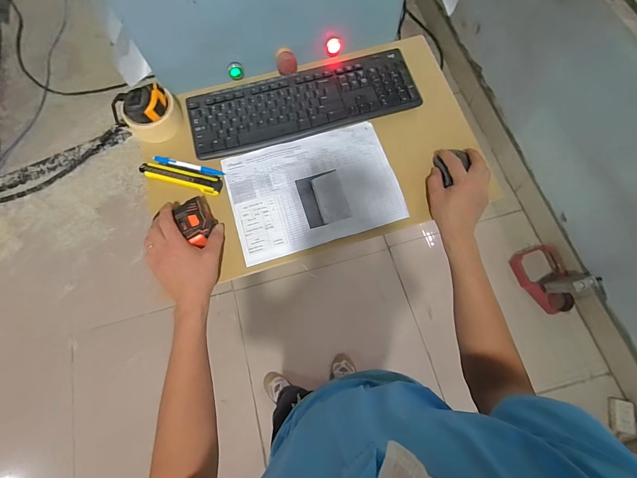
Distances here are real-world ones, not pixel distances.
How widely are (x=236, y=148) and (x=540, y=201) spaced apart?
5.201 ft

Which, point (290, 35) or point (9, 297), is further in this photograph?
point (9, 297)

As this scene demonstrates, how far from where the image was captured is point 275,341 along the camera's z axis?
154.3cm

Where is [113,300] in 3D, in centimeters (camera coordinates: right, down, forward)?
(-109.4, 32.7, 171.8)

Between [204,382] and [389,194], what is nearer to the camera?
[204,382]

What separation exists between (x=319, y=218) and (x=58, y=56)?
252.4 cm

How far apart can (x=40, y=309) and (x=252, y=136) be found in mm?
1822

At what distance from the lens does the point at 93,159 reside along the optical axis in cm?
180.8

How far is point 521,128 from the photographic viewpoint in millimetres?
1709

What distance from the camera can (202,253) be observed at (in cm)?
49.6

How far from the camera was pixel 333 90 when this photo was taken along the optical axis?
2.024 ft

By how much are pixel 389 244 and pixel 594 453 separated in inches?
53.64

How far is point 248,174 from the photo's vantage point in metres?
0.587

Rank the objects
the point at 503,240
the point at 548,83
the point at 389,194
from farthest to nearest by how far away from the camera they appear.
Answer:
the point at 503,240
the point at 548,83
the point at 389,194

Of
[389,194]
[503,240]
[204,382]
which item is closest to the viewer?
[204,382]

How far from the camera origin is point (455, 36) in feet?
6.028

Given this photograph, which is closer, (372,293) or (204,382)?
(204,382)

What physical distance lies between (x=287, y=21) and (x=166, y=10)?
0.636ft

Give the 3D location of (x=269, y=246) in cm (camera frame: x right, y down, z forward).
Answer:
(-8.3, 1.3, 54.7)

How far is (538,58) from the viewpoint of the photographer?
1.453 m

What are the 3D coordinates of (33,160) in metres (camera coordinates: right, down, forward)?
(-1.592, -0.437, 1.803)

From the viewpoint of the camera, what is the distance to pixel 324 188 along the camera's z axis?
58.1 cm

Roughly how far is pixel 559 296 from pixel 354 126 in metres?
1.537
